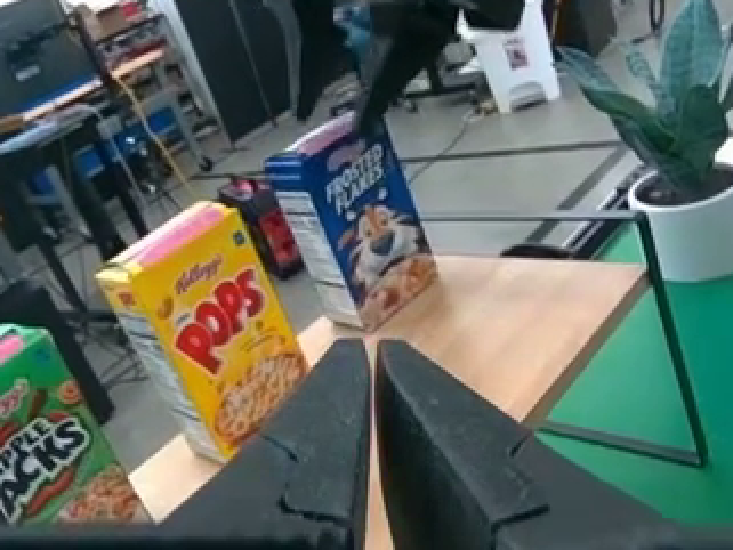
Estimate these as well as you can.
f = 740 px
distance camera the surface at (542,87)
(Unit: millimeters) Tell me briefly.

The surface at (542,87) sits 4253 mm from the camera.

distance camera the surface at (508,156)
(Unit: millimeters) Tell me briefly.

The surface at (508,156) sits 3752 mm from the camera.

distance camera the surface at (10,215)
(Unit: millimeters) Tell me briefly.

The surface at (10,215) sits 3511 mm from the camera.

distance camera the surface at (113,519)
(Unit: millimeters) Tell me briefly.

The surface at (113,519) sits 357 mm from the camera.

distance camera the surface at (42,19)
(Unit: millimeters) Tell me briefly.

The surface at (42,19) sits 3337 mm from the camera.

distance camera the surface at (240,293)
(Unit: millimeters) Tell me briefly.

The surface at (240,293) sits 396 mm from the camera.

